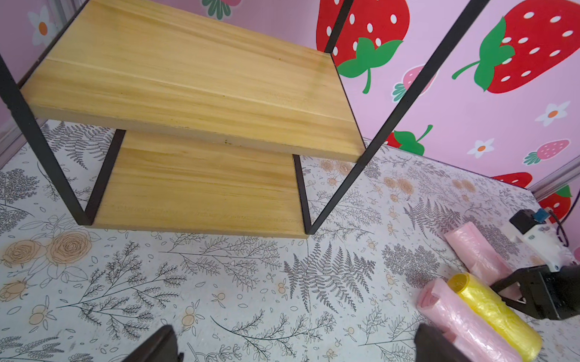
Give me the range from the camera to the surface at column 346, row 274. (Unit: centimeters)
Around 36.6 cm.
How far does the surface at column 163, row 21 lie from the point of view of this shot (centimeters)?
It's roughly 28.7 cm from the lens.
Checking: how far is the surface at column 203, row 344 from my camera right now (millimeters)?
Approximately 272 mm.
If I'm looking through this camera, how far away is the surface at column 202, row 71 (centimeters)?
Close to 25.7 cm.
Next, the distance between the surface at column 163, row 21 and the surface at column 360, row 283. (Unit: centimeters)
Around 39.8 cm.
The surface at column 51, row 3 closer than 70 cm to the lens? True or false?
True
